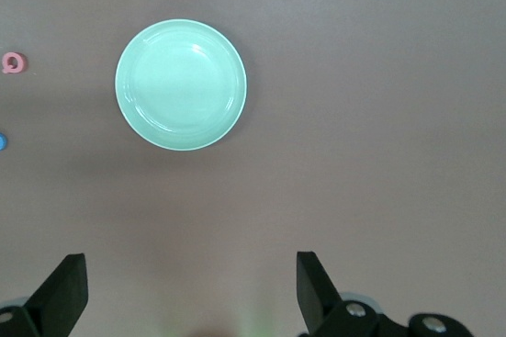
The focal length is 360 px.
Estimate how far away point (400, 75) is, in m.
0.548
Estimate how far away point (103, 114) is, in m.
0.573
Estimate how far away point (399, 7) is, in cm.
52.5
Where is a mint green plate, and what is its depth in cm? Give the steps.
Location: (181, 86)
Edge pixels: (134, 38), (227, 131)
Apparent size = √((227 − 134)² + (131 − 38)²) = 132 px
True size ≈ 19.7 cm
Depth = focal length × true size / apparent size = 360 × 19.7 / 132 = 53.7 cm
